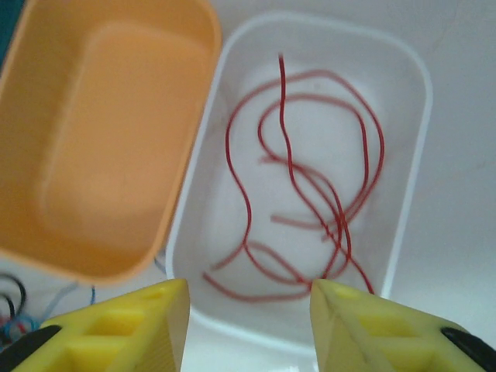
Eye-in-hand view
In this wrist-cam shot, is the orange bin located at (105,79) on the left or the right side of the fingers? I'd say left.
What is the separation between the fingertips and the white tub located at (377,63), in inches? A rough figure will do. About 9 inches from the white tub.
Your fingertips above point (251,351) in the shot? Yes.
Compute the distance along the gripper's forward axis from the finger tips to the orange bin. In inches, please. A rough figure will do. Something like 10 inches.
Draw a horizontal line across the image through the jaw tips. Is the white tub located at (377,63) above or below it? The white tub located at (377,63) appears above the jaw tips in the image.
